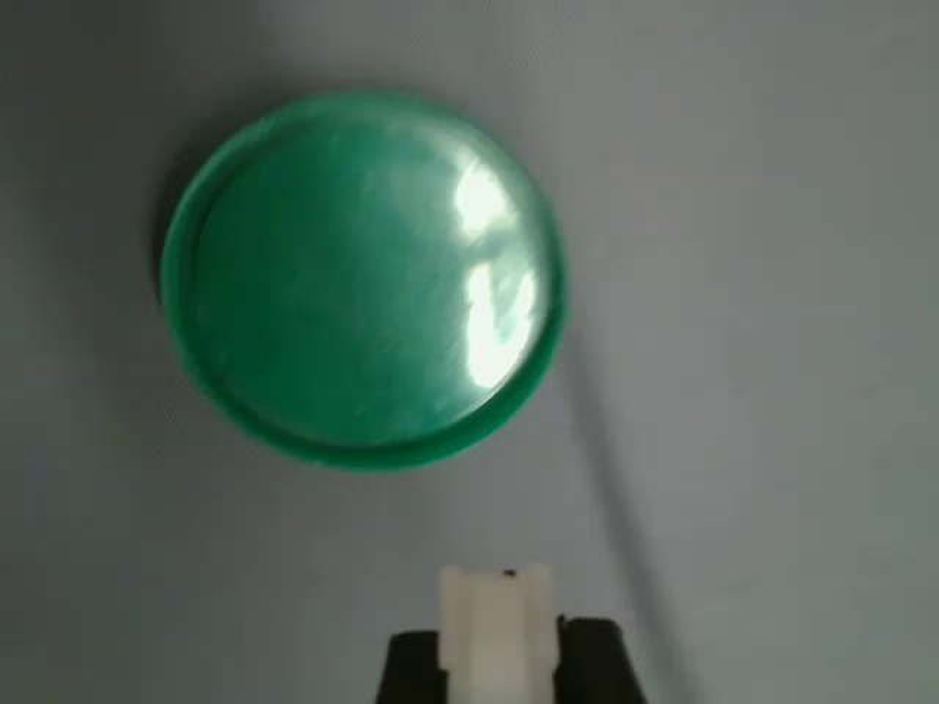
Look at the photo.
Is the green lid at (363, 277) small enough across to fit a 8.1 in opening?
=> Yes.
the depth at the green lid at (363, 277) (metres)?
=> Roughly 0.195 m.
